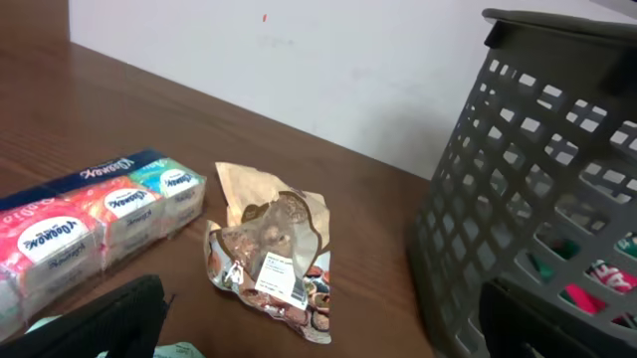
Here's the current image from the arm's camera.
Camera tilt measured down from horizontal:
30°
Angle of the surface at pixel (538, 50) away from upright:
16°
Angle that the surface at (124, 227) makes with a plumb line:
2°
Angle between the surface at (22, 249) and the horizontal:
10°
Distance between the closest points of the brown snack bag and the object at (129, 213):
0.038 m
